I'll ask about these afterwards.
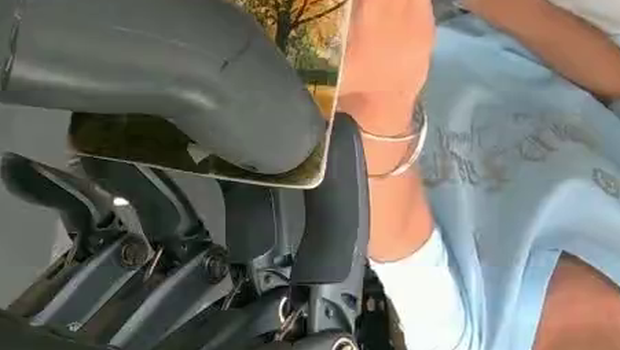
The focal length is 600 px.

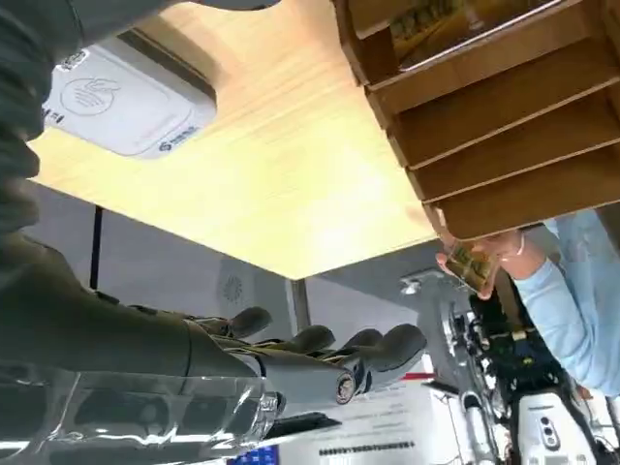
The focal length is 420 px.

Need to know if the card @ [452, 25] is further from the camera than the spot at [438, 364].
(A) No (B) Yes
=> A
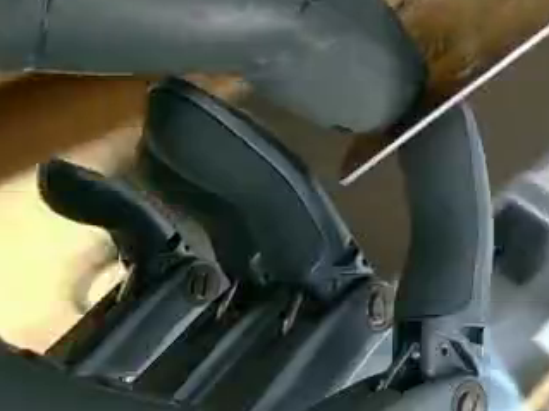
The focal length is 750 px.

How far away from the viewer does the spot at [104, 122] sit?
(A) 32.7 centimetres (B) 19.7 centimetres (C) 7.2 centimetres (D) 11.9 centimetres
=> A
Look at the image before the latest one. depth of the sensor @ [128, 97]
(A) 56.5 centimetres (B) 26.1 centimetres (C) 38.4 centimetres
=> B
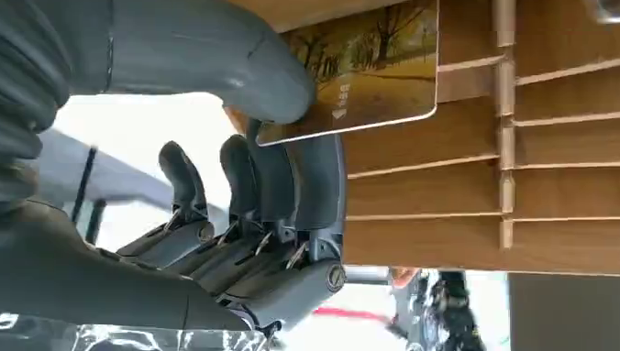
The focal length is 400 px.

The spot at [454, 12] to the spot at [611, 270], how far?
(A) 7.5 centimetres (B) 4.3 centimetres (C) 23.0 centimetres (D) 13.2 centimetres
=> D
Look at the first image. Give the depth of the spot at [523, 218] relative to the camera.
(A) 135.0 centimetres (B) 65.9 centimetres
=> B
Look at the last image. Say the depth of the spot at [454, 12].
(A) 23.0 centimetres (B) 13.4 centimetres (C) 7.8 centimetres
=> B
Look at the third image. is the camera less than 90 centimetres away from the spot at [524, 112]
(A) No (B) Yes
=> B
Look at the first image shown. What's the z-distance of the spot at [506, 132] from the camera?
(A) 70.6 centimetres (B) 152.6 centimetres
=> A
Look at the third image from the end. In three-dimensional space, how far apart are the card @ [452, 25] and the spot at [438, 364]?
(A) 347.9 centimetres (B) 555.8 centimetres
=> A
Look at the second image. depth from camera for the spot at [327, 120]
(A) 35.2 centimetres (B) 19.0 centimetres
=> A
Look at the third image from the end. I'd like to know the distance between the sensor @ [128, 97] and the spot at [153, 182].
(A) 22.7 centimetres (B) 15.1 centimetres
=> B
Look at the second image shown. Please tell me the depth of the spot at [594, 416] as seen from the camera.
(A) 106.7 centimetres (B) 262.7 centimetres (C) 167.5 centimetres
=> C
